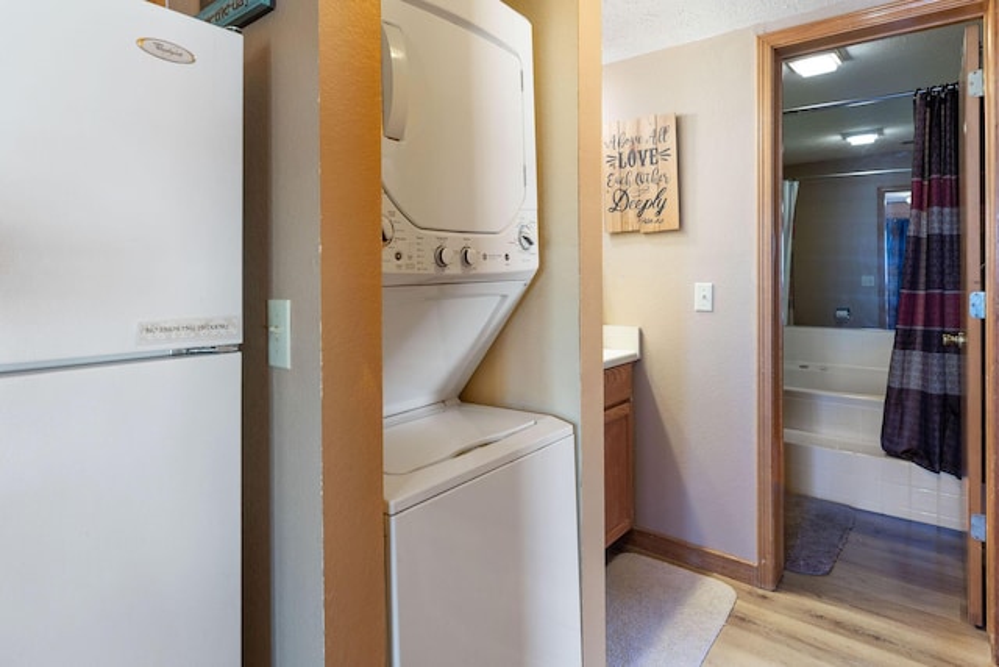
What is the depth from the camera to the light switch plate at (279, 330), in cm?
94.0
